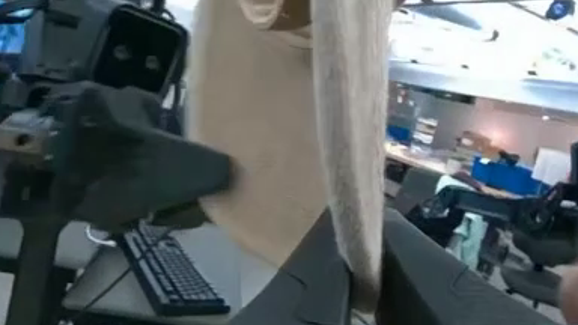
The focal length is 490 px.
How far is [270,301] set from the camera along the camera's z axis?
2.63 inches

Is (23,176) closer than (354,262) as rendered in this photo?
No

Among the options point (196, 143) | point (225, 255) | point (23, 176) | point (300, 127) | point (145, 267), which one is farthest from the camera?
point (225, 255)

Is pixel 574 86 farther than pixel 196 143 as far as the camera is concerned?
Yes

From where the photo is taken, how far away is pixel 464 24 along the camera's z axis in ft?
18.70

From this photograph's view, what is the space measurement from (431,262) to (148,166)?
0.457 ft

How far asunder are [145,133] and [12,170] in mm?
66

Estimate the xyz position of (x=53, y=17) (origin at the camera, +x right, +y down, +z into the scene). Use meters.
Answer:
(-0.139, -0.086, 0.288)

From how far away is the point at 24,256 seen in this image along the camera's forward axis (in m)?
0.60

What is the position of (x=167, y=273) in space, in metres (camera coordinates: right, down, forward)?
(-0.276, 0.251, 1.133)

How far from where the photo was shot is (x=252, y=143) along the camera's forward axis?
168 millimetres

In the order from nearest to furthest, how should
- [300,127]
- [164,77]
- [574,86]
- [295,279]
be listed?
[295,279] → [300,127] → [164,77] → [574,86]

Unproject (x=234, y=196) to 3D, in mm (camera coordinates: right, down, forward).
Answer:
(-19, 12, 174)

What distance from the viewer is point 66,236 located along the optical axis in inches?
42.57

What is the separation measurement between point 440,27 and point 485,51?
60.9 centimetres

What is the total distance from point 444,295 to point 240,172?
11.4 cm

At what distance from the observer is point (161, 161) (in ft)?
0.62

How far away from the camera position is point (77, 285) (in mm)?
1058

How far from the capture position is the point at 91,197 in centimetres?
20.5

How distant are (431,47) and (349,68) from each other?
618.1 cm

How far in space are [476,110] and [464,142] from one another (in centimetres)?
39.4

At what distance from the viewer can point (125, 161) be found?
19.7 cm

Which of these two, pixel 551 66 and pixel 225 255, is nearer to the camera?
pixel 225 255
